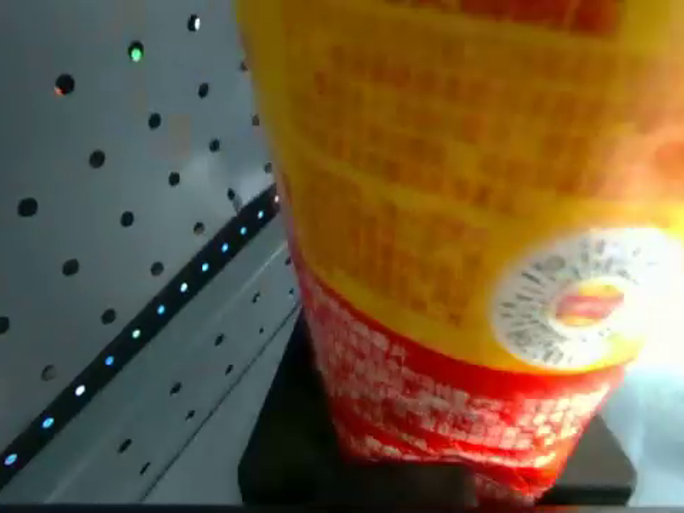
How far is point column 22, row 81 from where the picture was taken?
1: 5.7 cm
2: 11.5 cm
2

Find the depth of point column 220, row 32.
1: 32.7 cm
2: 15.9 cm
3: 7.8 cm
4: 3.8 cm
2

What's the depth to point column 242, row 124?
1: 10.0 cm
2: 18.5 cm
2

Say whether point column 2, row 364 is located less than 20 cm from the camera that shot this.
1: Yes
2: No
1

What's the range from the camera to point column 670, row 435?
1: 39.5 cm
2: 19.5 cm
2

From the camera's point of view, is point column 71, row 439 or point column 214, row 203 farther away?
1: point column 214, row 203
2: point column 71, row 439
1

